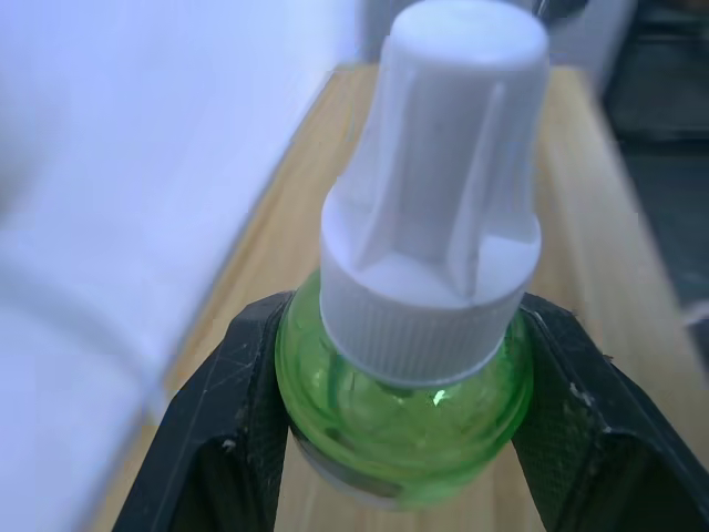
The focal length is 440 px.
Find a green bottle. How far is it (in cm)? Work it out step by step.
Position in the image: (404, 365)
Endpoints: (321, 247), (537, 259)
Size in pixels = sqrt((537 - 321)^2 + (259 - 247)^2) = 216 px
Physical size ≈ 2.9 cm
Distance = focal length * physical size / size in pixels = 440 * 2.9 / 216 = 5.9 cm
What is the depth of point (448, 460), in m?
0.065
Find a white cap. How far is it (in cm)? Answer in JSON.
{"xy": [432, 238], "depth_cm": 5.4}
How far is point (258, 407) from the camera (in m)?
0.061
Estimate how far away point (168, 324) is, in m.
0.268
